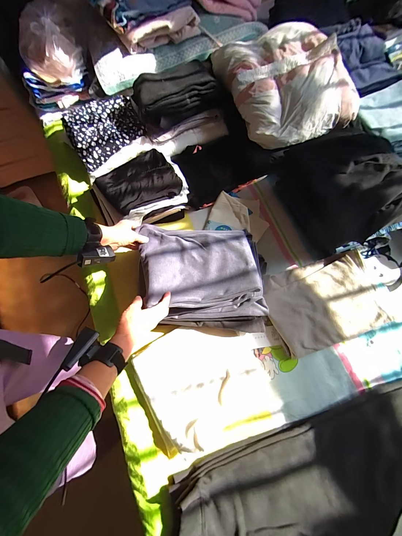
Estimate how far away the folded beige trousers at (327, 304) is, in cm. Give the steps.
Edges: (272, 324), (375, 286)
True size ≈ 31.8 cm
Apparent size = √((375 - 272)² + (324 - 286)²) = 110 px
Focal length ≈ 230 px
Depth = focal length × true size / apparent size = 230 × 31.8 / 110 = 66.5 cm
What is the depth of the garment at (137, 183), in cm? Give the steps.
Edges: (108, 202), (173, 167)
True size ≈ 24.1 cm
Apparent size = √((173 - 108)² + (202 - 167)²) = 74 px
Depth = focal length × true size / apparent size = 230 × 24.1 / 74 = 74.9 cm
